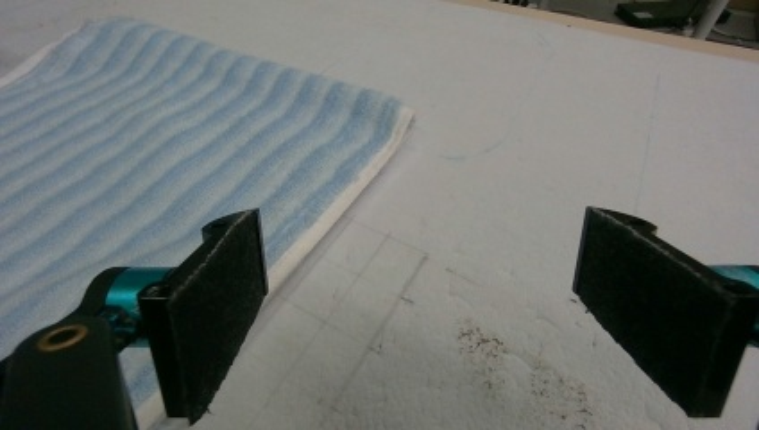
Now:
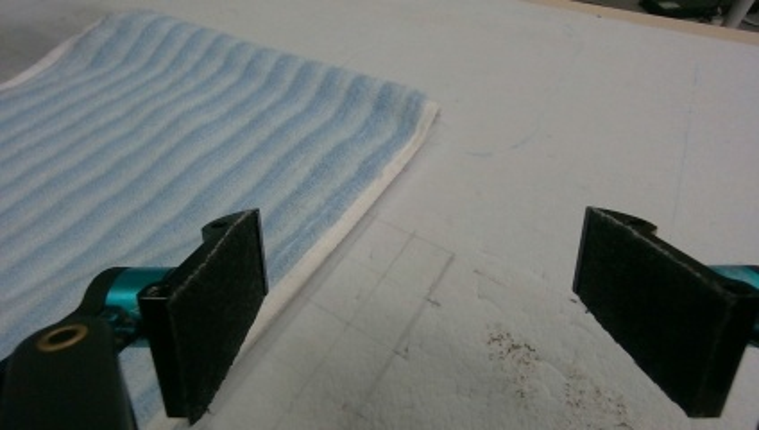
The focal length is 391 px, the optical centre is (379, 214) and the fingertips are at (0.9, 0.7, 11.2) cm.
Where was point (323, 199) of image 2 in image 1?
[300, 203]
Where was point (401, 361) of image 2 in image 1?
[375, 356]
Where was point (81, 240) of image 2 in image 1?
[58, 245]
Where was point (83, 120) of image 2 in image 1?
[61, 127]
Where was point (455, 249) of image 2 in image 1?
[428, 249]
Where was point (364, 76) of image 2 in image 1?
[342, 83]
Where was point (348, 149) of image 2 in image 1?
[325, 154]
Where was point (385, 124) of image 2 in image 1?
[362, 129]
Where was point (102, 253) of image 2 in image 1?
[80, 258]
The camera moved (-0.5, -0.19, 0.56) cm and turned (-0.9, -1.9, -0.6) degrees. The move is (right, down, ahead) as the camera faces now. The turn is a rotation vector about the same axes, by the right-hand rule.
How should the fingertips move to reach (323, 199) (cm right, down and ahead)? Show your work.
Match in image 1: (300, 203)
Lens distortion: small
Corrected for the turn = (300, 203) rotated by (0.9, 1.9, 0.6) degrees = (314, 196)
Shift in x = 314 - 323 = -9 px, too small to triangulate
Depth: about 18.3 cm
Right of the camera = (x - centre x) * depth / focal length = (323 - 379) * 18.3 / 391 = -2.6 cm
Down from the camera = (y - centre y) * depth / focal length = (199 - 214) * 18.3 / 391 = -0.7 cm
Offset = (right, down, depth) - fingertips = (-2.6, -0.7, 18.3) - (0.9, 0.7, 11.2) = (-3.5, -1.4, 7.1) cm
Would the fingertips close on that exact spot? no
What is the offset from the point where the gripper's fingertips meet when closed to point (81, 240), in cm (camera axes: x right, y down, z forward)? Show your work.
Match in image 1: (58, 245)
Lens distortion: small
Corrected for the turn = (58, 245) rotated by (0.9, 1.9, 0.6) degrees = (79, 235)
Shift in y = 235 - 240 = -5 px, too small to triangulate
Depth: about 17.1 cm
Right of the camera: about -13.2 cm
Down from the camera: about 1.2 cm
Offset = (right, down, depth) - fingertips = (-13.2, 1.2, 17.1) - (0.9, 0.7, 11.2) = (-14.1, 0.5, 5.9) cm
Would the fingertips close on that exact spot? no
